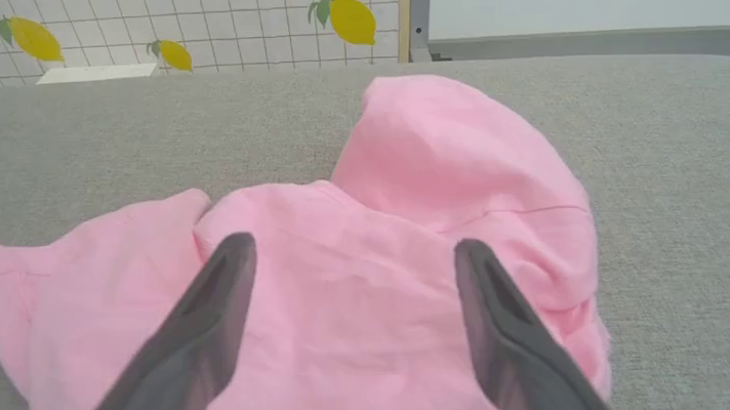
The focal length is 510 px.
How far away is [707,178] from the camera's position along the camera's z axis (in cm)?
30.1

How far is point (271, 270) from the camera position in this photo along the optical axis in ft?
0.588

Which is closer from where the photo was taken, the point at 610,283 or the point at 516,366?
the point at 516,366

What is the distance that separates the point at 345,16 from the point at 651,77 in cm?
53.6

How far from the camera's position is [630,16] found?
1.007 m

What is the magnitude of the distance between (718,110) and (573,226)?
0.813 feet

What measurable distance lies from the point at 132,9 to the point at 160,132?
0.592 m

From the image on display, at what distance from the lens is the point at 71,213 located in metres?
0.278

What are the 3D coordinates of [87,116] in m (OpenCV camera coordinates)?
(-0.207, -0.066, 0.362)

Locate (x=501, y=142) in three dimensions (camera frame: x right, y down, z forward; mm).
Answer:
(56, -25, 212)

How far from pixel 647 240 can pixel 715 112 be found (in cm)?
15.7

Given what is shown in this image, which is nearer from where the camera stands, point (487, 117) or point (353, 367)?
point (353, 367)

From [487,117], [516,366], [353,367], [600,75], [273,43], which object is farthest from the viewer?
[273,43]

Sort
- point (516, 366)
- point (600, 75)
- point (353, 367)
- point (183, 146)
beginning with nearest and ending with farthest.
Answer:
point (516, 366) < point (353, 367) < point (183, 146) < point (600, 75)

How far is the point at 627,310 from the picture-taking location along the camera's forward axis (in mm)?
234

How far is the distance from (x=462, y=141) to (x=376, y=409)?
0.111 meters

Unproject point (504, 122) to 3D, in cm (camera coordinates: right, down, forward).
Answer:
(5.9, -3.5, 22.1)

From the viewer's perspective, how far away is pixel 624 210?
0.281 m

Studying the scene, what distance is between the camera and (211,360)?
0.266ft

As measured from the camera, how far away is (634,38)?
1.037 metres

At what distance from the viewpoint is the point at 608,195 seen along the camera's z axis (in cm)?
29.1

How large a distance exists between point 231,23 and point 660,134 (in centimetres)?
69.0

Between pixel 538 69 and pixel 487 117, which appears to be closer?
pixel 487 117
